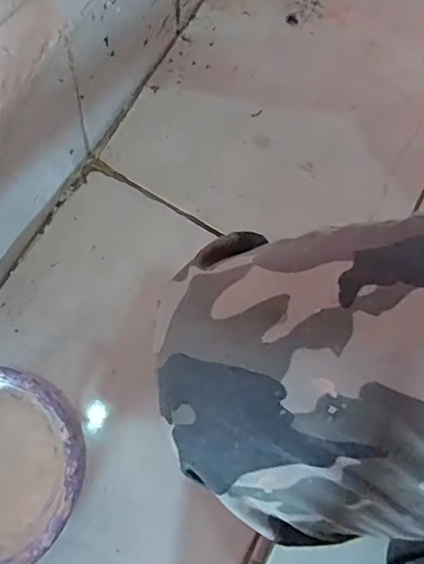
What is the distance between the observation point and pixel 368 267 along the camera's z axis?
0.28 m

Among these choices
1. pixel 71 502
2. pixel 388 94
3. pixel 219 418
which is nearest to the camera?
pixel 219 418

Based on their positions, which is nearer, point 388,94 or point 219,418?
point 219,418

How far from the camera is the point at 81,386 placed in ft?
1.38

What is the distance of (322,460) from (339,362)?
0.04 meters

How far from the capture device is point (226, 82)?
0.50m

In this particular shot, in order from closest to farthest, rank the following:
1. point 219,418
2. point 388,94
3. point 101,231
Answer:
point 219,418
point 101,231
point 388,94

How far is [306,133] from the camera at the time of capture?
0.50 metres

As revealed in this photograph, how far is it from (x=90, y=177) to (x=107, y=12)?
157mm

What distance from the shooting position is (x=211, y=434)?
0.859 ft

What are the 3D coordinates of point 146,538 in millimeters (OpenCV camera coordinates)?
(-52, 181, 409)

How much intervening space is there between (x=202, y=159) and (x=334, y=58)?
0.17m

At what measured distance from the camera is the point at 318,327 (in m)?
0.26

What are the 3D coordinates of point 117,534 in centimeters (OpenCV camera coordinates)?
(-7.2, 17.8, 40.5)

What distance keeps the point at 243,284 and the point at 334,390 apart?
61 mm

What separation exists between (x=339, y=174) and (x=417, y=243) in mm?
211

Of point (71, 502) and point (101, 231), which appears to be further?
point (101, 231)

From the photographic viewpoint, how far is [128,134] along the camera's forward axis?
47.5 centimetres

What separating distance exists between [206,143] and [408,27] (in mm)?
240

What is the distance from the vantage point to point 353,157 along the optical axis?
50.3 cm

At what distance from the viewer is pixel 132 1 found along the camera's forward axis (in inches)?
14.36

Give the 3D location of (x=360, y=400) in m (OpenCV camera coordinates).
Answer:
(0.060, 0.048, 0.256)
